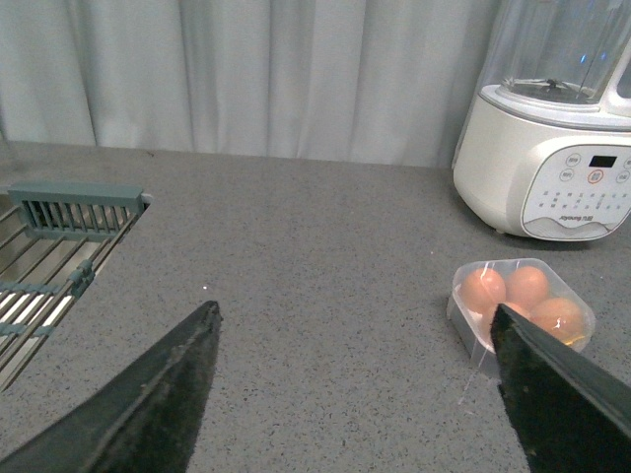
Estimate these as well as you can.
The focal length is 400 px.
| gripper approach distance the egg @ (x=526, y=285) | 22.7 cm. |
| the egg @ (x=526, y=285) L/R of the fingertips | Right. |
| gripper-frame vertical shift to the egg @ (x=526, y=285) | Down: 15.7 cm. |
